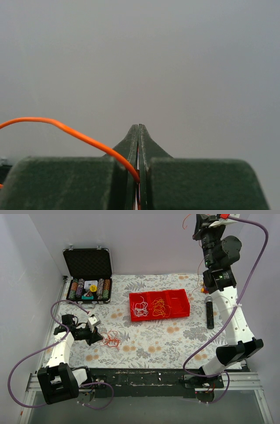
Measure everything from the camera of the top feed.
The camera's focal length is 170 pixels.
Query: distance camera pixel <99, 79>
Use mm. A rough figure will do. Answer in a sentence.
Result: The range from the camera to pixel <99, 79> is 507 millimetres.
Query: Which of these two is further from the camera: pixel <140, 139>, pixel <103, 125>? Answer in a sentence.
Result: Checking pixel <140, 139> against pixel <103, 125>, the farther from the camera turns out to be pixel <103, 125>.
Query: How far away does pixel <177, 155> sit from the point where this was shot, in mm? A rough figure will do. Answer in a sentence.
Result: The scene depth at pixel <177, 155> is 549 millimetres.
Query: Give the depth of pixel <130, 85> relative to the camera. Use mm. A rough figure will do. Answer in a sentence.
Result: The distance from the camera to pixel <130, 85> comes out to 496 millimetres.
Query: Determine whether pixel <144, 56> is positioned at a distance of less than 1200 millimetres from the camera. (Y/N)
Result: Y
